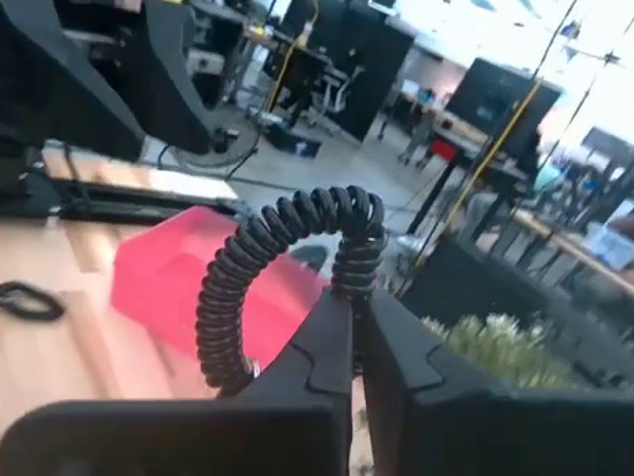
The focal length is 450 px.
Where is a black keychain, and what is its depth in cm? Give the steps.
Position in the image: (13, 292)
Opposite edges: (20, 319), (33, 286)
Size in the image = √((33 - 20)² + (319 - 286)²) = 35 px
Real size ≈ 3.4 cm
Depth = focal length × real size / size in the image = 450 × 3.4 / 35 = 43.7 cm
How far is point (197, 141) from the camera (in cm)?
17.1
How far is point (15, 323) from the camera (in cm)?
38.8
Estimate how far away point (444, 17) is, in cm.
471.0
